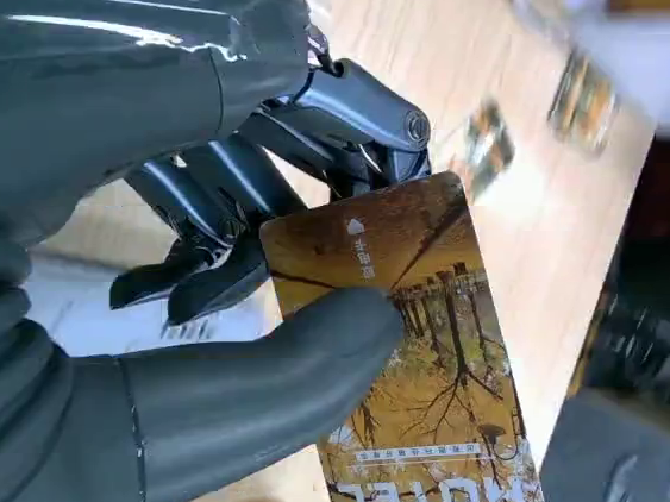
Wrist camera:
The distance between the camera and the spot at pixel (574, 136) comes out to 0.386 m.
distance from the spot at pixel (628, 99) to the spot at pixel (487, 71) is roughly 0.184 m
The distance between the camera and the spot at pixel (593, 201) comes out to 0.446 m.
The picture puts the spot at pixel (515, 232) at a depth of 0.386 m.
From where the picture was taken, the spot at pixel (487, 71) is about 0.316 m away.
The spot at pixel (628, 99) is at a depth of 0.412 m.
The range from the camera to the spot at pixel (575, 86) is 0.368 m.
Along the camera's viewing axis, the spot at pixel (621, 29) is 0.317 m out.
